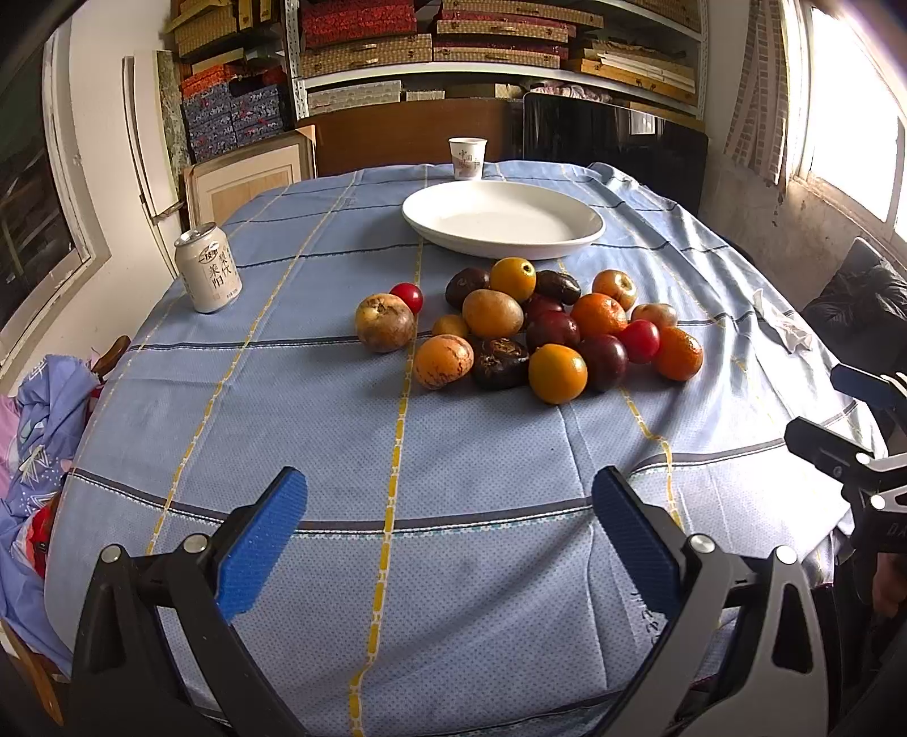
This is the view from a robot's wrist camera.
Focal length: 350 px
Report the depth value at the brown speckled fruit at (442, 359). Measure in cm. 21.9 centimetres
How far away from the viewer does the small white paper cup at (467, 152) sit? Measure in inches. 22.0 inches
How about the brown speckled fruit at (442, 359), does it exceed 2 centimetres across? yes
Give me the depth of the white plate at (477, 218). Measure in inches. 17.6 inches
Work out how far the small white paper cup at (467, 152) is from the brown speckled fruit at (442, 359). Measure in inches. 20.9 inches
